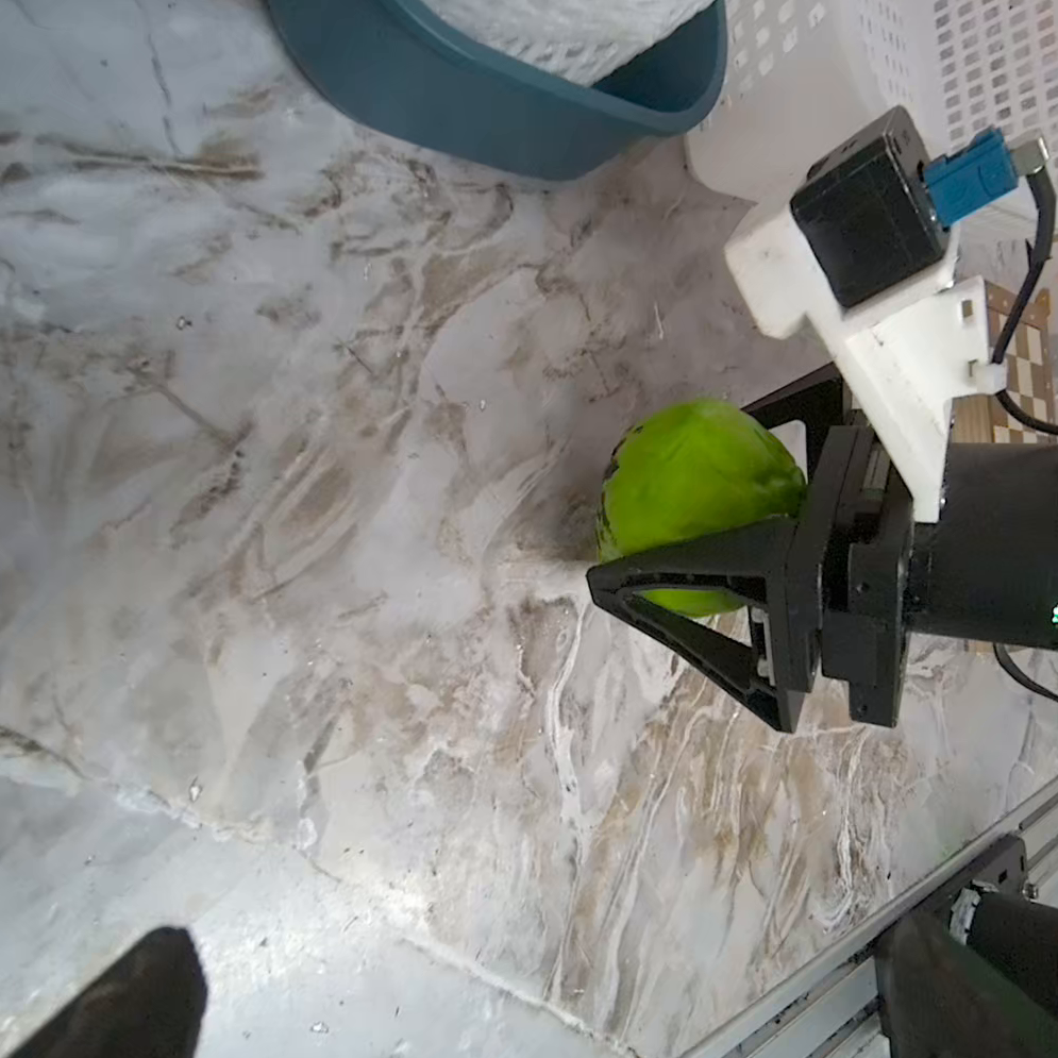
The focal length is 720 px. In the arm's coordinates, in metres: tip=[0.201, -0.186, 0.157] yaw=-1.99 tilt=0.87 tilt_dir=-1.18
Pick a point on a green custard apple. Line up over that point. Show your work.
Green custard apple: pixel (698, 486)
Spot straight below the gripper: (236, 791)
Offset right in the picture ≈ 0.124 m
Offset up in the picture ≈ 0.087 m
Picture right, in the arm's axes = (cos(yaw), sin(yaw)) = (cos(-1.99), sin(-1.99)) = (-0.407, -0.913)
Picture up, in the arm's axes = (-sin(yaw), cos(yaw)) = (0.913, -0.407)
Move = offset right × picture right + offset up × picture up = 0.124 × (-0.407, -0.913) + 0.087 × (0.913, -0.407) = (0.029, -0.149) m
Target = tip + move = (0.201, -0.186) + (0.029, -0.149) = (0.230, -0.335) m
Distance to move = √(0.029² + (-0.149)²) = 0.152 m
Lined up already (within 0.02 m)? 0.152 ≥ 0.02, so no
